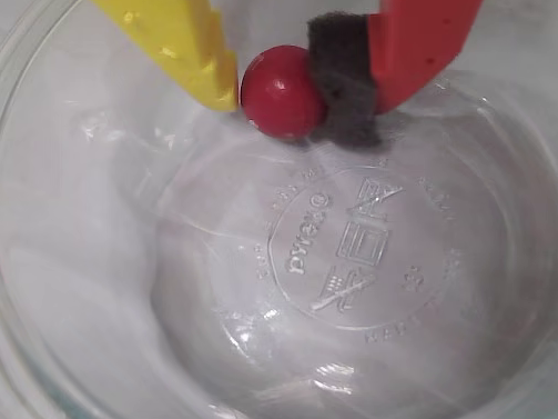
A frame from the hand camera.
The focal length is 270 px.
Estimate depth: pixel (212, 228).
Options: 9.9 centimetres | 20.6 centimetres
9.9 centimetres

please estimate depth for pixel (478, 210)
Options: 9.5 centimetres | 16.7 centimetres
9.5 centimetres

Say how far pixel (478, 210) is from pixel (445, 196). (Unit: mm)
12 millimetres

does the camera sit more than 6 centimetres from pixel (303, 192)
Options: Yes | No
Yes

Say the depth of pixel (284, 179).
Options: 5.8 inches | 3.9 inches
3.9 inches

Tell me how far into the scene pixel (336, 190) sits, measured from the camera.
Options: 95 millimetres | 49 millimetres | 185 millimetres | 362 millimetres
95 millimetres

